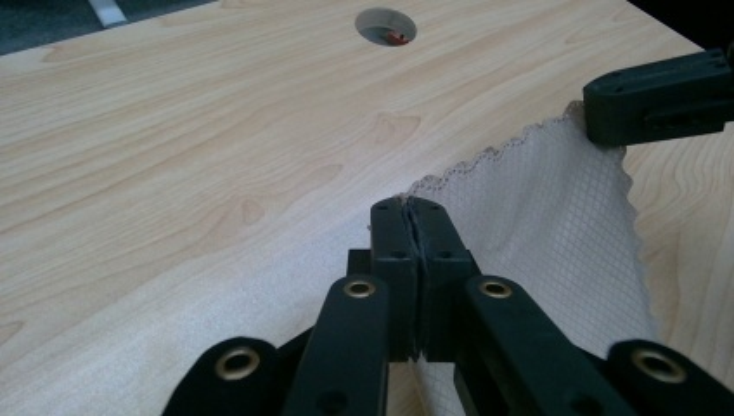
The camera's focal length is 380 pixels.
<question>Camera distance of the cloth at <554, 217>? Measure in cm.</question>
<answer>Around 15.4 cm.</answer>
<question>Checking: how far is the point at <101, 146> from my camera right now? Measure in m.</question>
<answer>I'd say 0.208 m.</answer>
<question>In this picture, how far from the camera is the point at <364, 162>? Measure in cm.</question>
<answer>I'd say 22.7 cm.</answer>
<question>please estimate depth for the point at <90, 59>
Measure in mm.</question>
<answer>Roughly 240 mm.</answer>
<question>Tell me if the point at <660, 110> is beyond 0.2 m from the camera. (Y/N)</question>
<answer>N</answer>
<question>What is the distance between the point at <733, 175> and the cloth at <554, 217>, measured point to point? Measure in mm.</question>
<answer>I get 211 mm.</answer>
